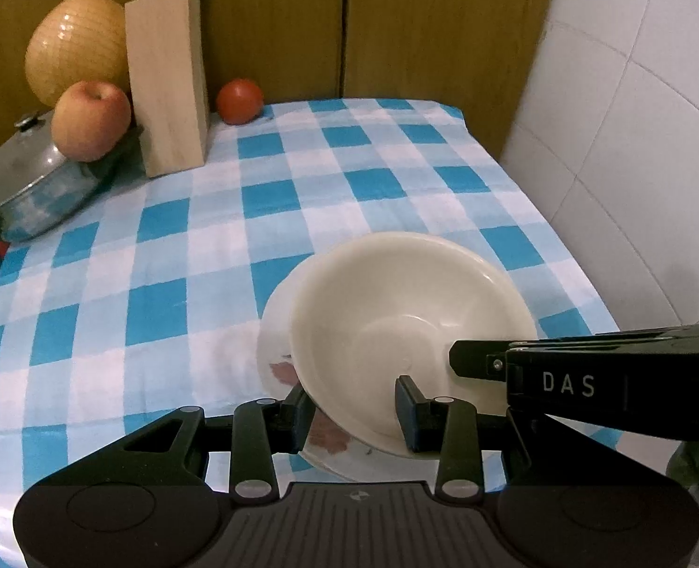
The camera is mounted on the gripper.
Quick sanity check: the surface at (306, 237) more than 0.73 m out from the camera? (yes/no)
No
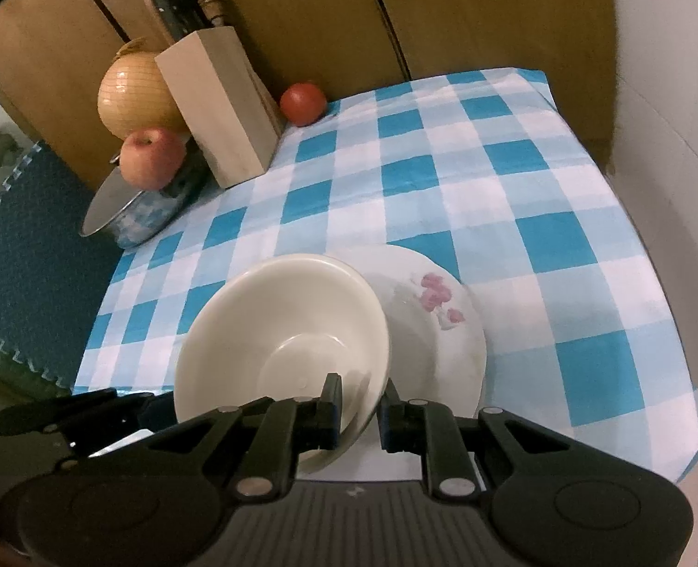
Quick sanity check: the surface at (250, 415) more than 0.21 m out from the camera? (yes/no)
No
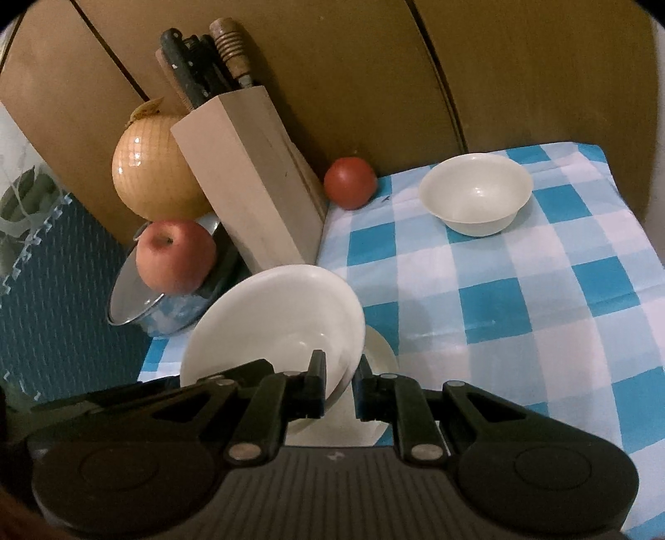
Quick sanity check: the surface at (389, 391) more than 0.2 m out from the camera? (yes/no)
No
